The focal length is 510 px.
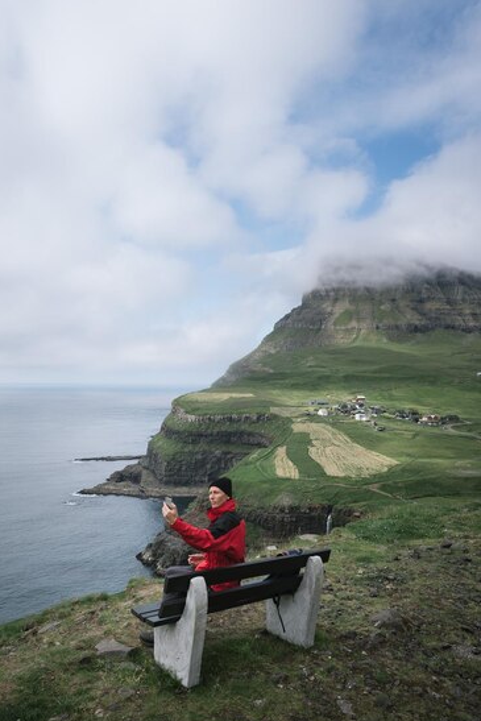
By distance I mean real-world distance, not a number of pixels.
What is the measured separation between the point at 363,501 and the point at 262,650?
189 ft

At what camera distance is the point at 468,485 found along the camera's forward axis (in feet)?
202

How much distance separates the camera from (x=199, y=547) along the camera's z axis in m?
8.51

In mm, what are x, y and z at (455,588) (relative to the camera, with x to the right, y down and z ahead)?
(4915, 5276, 11603)

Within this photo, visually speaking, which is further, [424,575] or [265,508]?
[265,508]

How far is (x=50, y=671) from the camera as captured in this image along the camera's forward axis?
27.8 feet

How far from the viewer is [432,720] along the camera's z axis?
6.86 metres

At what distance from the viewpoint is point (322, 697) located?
7292mm

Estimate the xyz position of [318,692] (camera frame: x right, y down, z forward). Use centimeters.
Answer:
(115, 495, 743)

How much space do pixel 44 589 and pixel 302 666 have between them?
53854 mm

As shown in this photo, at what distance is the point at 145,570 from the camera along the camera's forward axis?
6383cm

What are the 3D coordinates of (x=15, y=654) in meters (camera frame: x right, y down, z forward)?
(-4.64, 6.10, 10.23)

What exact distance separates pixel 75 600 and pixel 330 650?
7796 mm

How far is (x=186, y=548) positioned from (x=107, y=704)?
60249 millimetres

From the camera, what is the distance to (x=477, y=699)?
7410 millimetres

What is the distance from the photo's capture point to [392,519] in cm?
1963

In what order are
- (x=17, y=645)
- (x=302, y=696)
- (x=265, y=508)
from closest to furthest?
(x=302, y=696) < (x=17, y=645) < (x=265, y=508)

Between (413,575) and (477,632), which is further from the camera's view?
(413,575)

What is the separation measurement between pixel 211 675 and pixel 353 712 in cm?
225

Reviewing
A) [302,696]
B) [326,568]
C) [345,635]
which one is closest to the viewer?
[302,696]

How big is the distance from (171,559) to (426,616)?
59123mm

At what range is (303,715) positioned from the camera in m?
6.88
